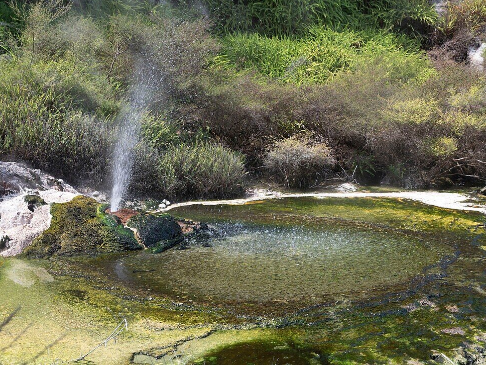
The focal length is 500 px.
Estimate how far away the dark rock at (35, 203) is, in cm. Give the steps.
Edge pixels: (27, 208), (43, 199)
Actual size ≈ 22.9 cm
Size in the image = sqrt((43 - 27)^2 + (208 - 199)^2) = 18 px
Depth = focal length * actual size / size in the image = 500 * 22.9 / 18 = 636.1 cm
